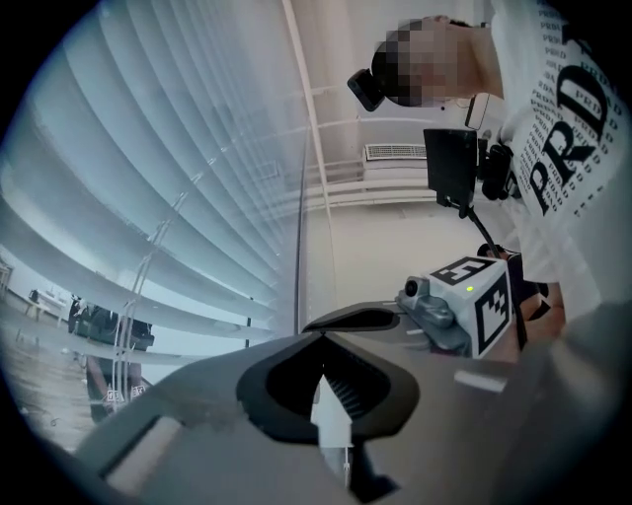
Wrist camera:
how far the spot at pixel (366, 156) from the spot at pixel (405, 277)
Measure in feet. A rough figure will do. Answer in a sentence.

The Euclidean distance from the spot at pixel (366, 156) to the spot at pixel (405, 277) measures 4 ft.

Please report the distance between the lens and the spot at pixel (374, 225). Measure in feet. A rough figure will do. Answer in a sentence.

The spot at pixel (374, 225) appears at a camera distance of 5 ft.

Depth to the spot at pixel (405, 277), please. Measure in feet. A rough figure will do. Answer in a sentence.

The spot at pixel (405, 277) is at a depth of 4 ft.

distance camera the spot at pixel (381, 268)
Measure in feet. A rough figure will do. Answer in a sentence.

The spot at pixel (381, 268) is at a depth of 5 ft.

